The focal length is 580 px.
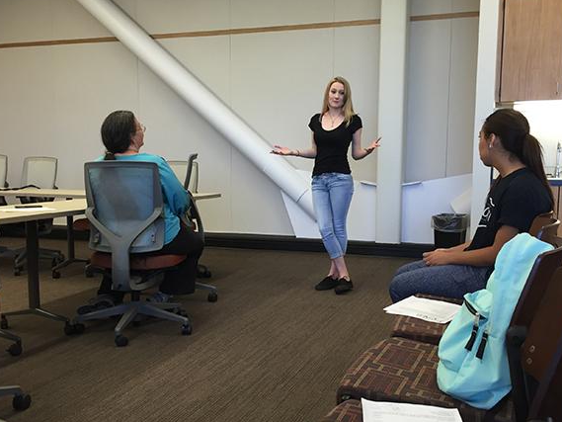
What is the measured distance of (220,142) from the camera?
6.74 metres

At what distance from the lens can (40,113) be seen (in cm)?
753

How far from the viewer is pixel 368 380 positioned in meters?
1.56

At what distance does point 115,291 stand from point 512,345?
266 centimetres

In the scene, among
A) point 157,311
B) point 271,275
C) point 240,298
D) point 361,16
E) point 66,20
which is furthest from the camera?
point 66,20

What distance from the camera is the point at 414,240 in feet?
20.2

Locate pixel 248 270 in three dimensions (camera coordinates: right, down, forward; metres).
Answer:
(-0.30, 0.54, 5.31)

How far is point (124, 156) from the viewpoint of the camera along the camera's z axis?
3.32 metres

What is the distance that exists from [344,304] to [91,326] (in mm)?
1703

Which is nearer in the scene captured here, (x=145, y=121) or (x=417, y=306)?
(x=417, y=306)

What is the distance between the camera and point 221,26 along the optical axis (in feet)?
21.8

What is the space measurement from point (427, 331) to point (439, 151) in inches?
169

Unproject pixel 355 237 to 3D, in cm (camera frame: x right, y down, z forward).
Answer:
(81, 29, 634)

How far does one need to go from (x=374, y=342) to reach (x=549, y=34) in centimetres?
298

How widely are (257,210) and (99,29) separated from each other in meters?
2.96

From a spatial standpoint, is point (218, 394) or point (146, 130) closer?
point (218, 394)

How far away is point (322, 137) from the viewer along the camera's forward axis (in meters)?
4.35

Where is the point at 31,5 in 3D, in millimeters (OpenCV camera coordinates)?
(-3155, -2589, 7434)

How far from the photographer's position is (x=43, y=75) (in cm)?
745

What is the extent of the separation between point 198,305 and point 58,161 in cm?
431

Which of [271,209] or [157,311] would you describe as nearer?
[157,311]

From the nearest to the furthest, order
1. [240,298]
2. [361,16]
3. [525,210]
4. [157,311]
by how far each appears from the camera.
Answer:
[525,210] < [157,311] < [240,298] < [361,16]

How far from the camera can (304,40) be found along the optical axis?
6343 mm
